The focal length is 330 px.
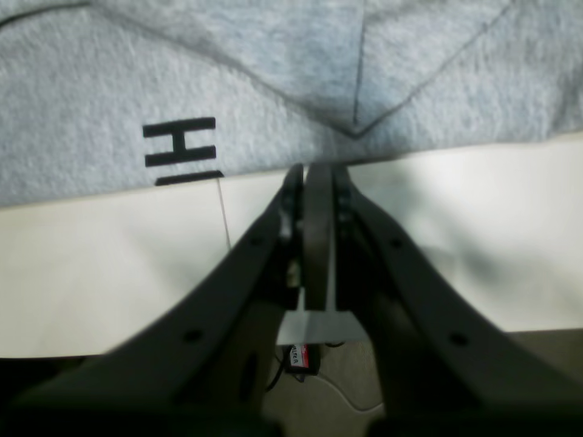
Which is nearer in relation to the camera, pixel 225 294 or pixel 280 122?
pixel 225 294

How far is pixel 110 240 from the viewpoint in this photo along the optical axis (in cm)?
16.8

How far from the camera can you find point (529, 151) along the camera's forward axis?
0.119m

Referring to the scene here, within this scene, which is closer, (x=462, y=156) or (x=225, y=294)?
(x=225, y=294)

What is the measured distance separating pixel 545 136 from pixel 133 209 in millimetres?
176

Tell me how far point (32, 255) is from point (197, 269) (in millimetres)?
88

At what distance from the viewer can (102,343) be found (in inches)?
7.11

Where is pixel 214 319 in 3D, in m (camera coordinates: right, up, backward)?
(-0.014, -0.019, -0.063)

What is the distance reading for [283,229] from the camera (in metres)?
0.089

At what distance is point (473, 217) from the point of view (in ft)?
0.421

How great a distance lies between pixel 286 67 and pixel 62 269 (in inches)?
5.83

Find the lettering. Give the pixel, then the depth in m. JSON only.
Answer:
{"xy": [180, 142], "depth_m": 0.148}

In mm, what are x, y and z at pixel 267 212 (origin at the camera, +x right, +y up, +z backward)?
(-6, 2, -95)

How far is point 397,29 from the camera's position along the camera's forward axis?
0.121 meters

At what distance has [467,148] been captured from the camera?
0.125 m

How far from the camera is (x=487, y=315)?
0.439ft

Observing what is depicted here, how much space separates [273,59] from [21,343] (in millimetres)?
199

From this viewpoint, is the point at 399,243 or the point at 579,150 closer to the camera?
the point at 399,243
